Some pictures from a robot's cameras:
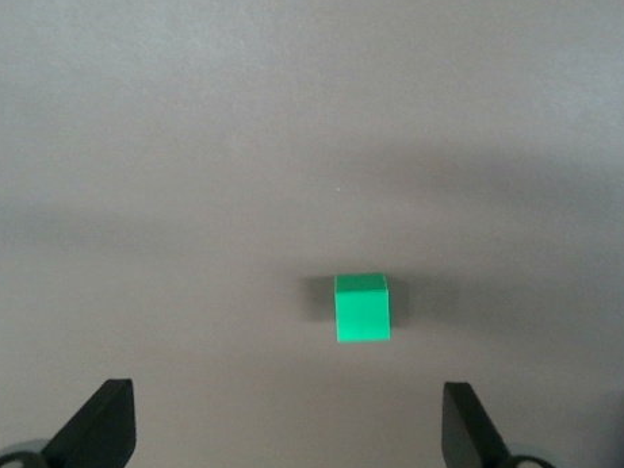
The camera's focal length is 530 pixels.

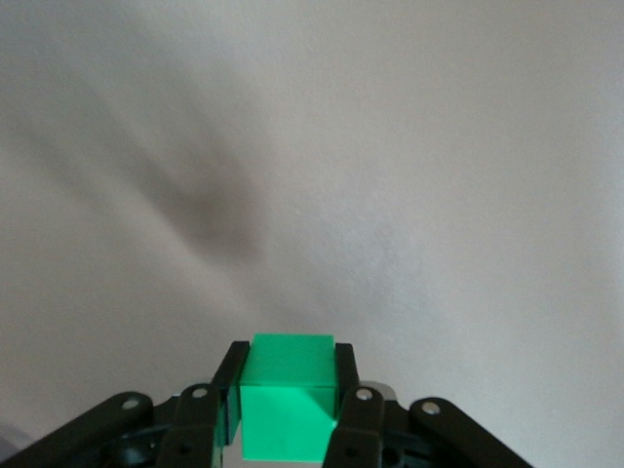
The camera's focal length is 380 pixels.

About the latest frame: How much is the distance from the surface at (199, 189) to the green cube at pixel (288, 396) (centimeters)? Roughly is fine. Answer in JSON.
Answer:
{"value_cm": 13}
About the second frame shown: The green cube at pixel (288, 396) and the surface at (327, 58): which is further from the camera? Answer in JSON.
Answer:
{"value": "surface at (327, 58)"}
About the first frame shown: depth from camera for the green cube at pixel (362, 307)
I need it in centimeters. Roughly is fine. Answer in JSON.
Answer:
{"value_cm": 33}
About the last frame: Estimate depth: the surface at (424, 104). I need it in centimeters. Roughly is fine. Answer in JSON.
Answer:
{"value_cm": 22}
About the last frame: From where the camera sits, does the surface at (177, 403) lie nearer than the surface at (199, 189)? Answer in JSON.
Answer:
{"value": true}
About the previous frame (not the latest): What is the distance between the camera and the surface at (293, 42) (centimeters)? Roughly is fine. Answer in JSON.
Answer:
{"value_cm": 33}
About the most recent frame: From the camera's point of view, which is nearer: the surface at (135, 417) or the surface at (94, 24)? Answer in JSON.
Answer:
{"value": "surface at (135, 417)"}
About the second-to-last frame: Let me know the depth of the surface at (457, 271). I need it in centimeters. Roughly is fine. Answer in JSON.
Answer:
{"value_cm": 36}
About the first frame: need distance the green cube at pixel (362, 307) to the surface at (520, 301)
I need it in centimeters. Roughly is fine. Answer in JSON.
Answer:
{"value_cm": 12}
